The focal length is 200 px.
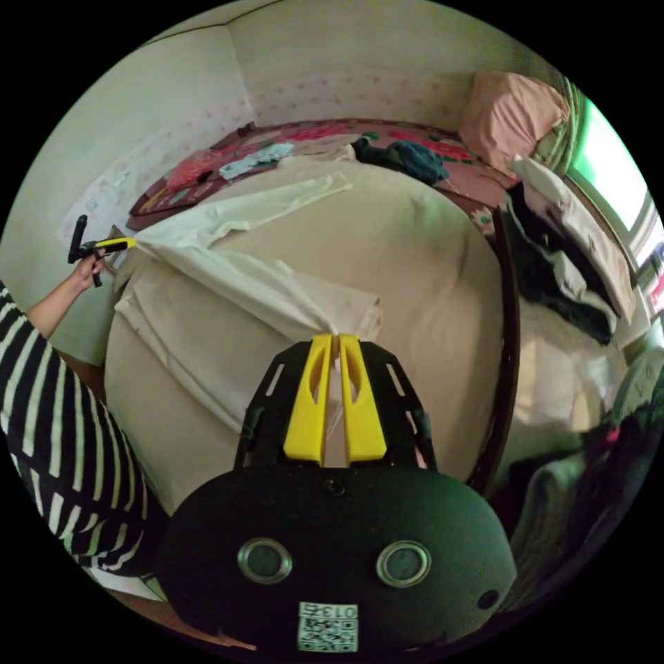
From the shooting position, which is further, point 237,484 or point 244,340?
point 244,340

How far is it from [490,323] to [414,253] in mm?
170

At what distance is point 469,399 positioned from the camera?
0.21 m

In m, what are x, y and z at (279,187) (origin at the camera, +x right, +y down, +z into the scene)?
(-0.153, -0.420, 0.471)

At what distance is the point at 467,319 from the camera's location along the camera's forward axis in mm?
249

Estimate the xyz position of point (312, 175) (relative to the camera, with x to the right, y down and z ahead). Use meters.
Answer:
(-0.059, -0.467, 0.478)

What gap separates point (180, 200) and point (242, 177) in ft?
1.53

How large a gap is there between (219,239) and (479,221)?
69.4 cm

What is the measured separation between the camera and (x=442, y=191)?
1.570 feet

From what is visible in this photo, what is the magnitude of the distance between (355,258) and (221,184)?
90.5 cm

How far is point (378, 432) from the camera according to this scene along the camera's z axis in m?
0.06

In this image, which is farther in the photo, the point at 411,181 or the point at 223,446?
the point at 411,181

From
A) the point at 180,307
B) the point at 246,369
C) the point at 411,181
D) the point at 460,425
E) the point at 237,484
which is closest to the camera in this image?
the point at 237,484

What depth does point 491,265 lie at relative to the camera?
0.923ft

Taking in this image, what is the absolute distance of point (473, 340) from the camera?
0.24m

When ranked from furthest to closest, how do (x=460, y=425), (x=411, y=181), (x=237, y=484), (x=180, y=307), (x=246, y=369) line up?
(x=411, y=181) → (x=180, y=307) → (x=246, y=369) → (x=460, y=425) → (x=237, y=484)

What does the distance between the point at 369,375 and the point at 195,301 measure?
1.194 ft

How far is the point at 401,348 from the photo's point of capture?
0.806 ft

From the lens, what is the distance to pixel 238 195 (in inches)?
19.31

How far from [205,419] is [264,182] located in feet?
2.16

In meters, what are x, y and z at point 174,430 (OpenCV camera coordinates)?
(-0.252, 0.154, 0.227)

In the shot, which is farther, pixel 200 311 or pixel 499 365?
pixel 200 311

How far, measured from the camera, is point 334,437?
211 millimetres
